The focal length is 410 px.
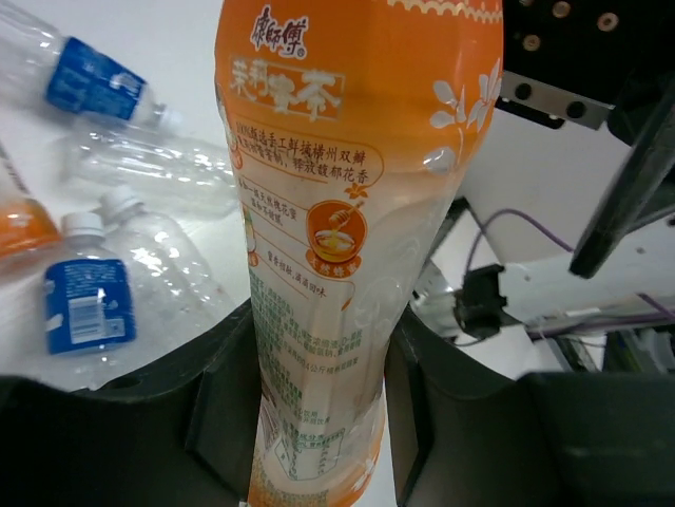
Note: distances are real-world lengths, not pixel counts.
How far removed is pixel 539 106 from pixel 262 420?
0.508 ft

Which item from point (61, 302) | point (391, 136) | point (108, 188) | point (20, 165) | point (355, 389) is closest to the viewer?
point (391, 136)

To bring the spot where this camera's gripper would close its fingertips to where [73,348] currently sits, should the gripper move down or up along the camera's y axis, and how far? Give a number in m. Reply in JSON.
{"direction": "down", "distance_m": 0.048}

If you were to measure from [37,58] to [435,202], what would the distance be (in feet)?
1.548

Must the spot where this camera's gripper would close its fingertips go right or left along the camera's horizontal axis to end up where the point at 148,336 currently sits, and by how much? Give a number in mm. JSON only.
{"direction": "left", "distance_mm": 44}

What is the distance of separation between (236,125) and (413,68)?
3.4 cm

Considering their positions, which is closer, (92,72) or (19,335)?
(19,335)

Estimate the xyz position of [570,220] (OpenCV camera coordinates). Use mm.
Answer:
(425, -72, 758)

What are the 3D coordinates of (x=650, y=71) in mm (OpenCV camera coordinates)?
(108, -66, 143)

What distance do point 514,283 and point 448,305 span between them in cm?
11.5

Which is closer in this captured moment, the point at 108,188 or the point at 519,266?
the point at 108,188

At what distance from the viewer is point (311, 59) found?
6.4 cm

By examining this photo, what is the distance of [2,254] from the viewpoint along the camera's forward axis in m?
0.285

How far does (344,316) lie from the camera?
0.093 m

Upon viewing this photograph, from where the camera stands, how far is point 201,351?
0.322 feet

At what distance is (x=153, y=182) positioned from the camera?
1.413 feet

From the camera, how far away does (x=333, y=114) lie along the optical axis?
0.218 feet

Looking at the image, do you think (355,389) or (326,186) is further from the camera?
(355,389)

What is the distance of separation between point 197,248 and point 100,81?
0.178m

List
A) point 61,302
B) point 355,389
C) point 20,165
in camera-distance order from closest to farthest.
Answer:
1. point 355,389
2. point 61,302
3. point 20,165

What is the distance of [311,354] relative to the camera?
0.327ft

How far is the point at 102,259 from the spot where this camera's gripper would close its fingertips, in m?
0.260

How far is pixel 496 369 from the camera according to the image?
0.102m

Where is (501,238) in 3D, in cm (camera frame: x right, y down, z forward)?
(33.3, -4.4, 85.0)

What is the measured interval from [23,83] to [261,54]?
17.12 inches

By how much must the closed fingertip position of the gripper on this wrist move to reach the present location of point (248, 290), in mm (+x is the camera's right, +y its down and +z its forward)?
(-99, 20, 322)

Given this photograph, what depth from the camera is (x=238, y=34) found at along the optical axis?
0.225 feet
